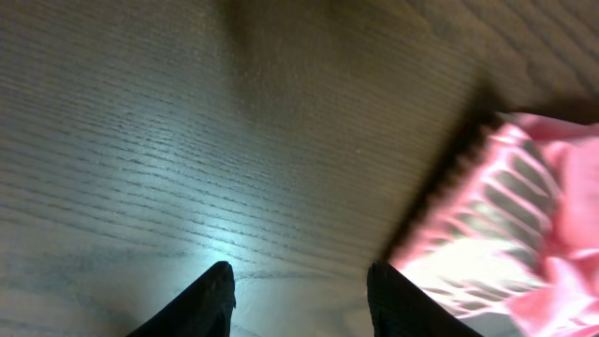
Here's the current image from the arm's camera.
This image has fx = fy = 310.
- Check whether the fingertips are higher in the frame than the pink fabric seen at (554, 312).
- Yes.
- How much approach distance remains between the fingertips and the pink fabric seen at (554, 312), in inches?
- Approx. 3.4 inches.
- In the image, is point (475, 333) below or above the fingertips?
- In the image, point (475, 333) is below the fingertips.
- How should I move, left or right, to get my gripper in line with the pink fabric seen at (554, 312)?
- Looks like right.
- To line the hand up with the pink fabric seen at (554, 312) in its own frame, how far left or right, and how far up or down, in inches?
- Go 7.5 inches right and 4.9 inches down.
